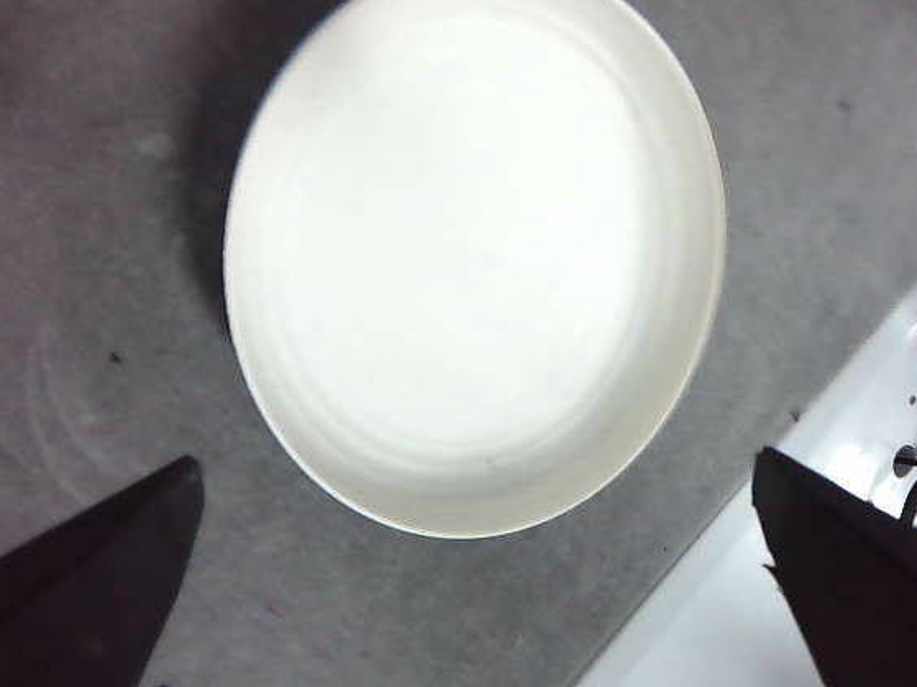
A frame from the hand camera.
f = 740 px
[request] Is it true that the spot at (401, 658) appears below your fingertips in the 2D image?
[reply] yes
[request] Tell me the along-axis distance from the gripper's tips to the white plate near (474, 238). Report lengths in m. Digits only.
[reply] 0.173
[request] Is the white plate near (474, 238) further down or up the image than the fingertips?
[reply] up
